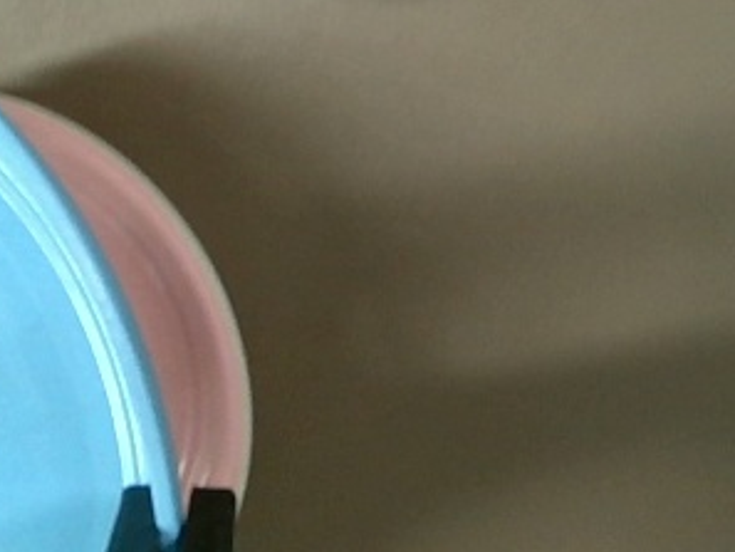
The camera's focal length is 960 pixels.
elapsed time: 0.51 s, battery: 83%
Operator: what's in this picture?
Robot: two overlapping round dishes, one blue and one pink, at the left edge against a plain brownish surface, with dark gripper tips at the bottom.
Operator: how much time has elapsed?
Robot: 0.51 s
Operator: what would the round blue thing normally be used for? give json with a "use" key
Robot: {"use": "serving or holding food"}
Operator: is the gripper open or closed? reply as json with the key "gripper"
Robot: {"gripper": "open"}
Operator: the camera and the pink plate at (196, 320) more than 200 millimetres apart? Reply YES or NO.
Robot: YES
